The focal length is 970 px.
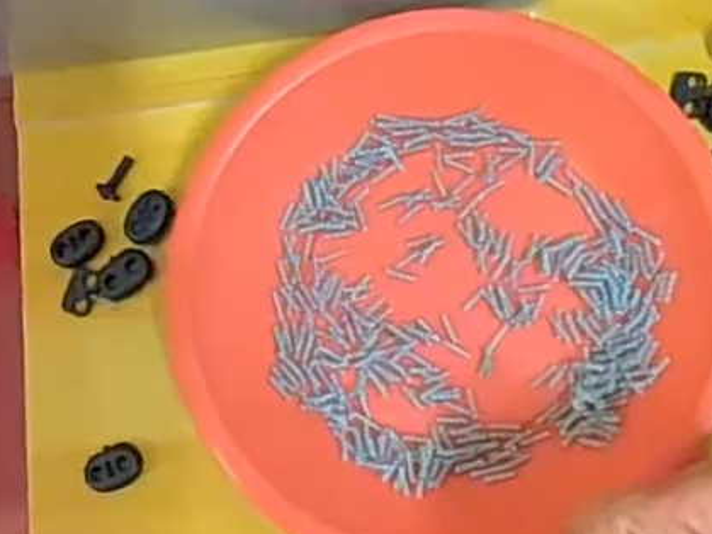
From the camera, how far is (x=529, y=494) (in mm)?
338

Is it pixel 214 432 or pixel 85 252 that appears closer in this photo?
pixel 214 432

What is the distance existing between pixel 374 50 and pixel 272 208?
0.228ft

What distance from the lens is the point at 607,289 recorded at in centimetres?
35.1

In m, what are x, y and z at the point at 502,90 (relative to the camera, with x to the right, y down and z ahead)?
(0.054, -0.065, 0.361)

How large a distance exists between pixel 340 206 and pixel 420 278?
0.041 m

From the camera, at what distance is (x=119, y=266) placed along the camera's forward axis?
373mm

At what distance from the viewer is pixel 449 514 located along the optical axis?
0.337m

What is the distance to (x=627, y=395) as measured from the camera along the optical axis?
0.339m

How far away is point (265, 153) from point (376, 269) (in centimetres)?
5.9

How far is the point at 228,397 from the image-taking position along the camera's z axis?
0.344m

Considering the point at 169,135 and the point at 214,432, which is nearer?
the point at 214,432

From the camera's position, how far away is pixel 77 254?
0.375 metres

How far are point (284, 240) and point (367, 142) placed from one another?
49 millimetres

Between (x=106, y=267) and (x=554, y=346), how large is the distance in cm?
17.2

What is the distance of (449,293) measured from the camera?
358 mm

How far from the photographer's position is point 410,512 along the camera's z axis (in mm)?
338

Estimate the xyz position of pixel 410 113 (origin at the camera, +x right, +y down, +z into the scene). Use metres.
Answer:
(0.021, -0.058, 0.368)

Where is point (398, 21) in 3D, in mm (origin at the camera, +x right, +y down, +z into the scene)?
(15, -89, 353)

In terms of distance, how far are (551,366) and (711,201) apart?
7.9 centimetres
